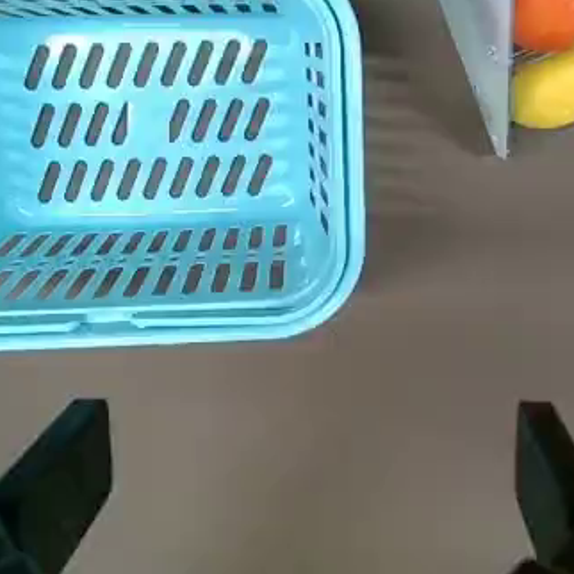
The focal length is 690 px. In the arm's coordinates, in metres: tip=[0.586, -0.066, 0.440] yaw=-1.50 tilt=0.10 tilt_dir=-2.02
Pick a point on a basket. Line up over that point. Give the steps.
Basket: pixel (73, 328)
Spot straight below the gripper: (307, 161)
Gap right in the image ≈ -0.145 m
Gap up in the image ≈ -0.079 m
Image right, in the arm's axes = (cos(yaw), sin(yaw)) = (cos(-1.50), sin(-1.50)) = (0.071, -0.997)
Image up, in the arm's axes = (-sin(yaw), cos(yaw)) = (0.997, 0.071)
Move = gap right × image right + gap up × image up = -0.145 × (0.071, -0.997) + (-0.079) × (0.997, 0.071) = (-0.089, 0.139) m
Target = tip + move = (0.586, -0.066) + (-0.089, 0.139) = (0.497, 0.073) m
Distance to move = √((-0.089)² + 0.139²) = 0.165 m
Lined up before the move (within 0.02 m)? 0.165 ≥ 0.02, so no
